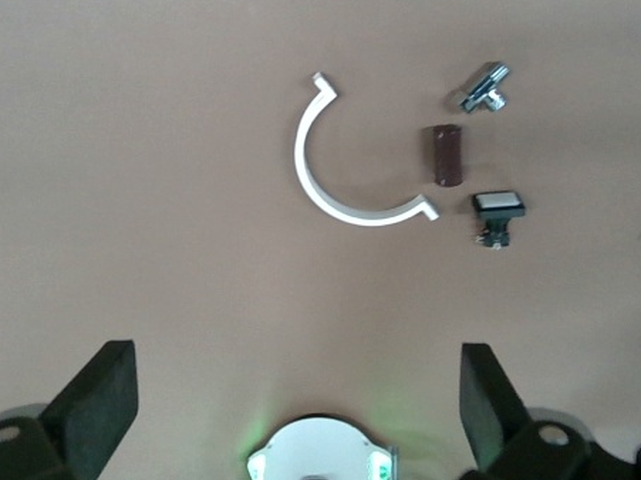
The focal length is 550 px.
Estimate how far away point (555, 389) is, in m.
0.70
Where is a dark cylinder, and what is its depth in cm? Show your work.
Position in the image: (446, 135)
Opposite edges: (446, 125), (446, 186)
Apparent size = 186 - 125 = 61 px
Physical size ≈ 6.4 cm
Distance = focal length * physical size / apparent size = 550 * 6.4 / 61 = 57.7 cm
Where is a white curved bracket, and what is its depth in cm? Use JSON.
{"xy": [364, 217], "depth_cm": 59.4}
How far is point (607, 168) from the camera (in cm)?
59.9
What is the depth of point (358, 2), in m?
0.54
